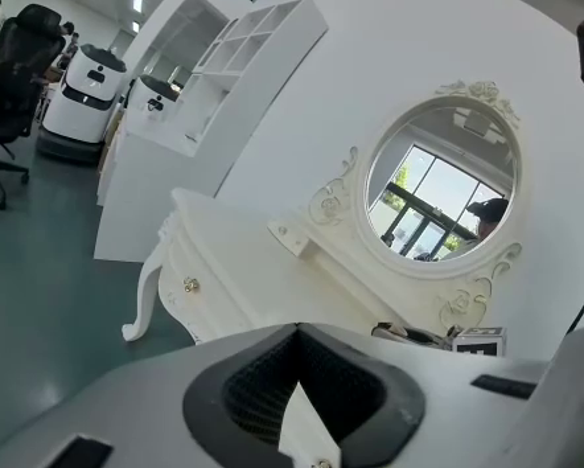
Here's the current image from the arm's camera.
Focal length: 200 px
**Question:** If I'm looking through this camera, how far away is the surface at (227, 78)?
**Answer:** 100.1 centimeters

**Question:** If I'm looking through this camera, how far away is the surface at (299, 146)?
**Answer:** 87.0 centimeters

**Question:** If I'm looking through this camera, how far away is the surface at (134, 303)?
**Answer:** 87.9 centimeters

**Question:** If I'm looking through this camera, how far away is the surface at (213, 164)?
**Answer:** 107.4 centimeters

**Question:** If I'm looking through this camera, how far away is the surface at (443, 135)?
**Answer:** 52.0 centimeters

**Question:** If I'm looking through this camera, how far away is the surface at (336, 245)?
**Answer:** 65.6 centimeters

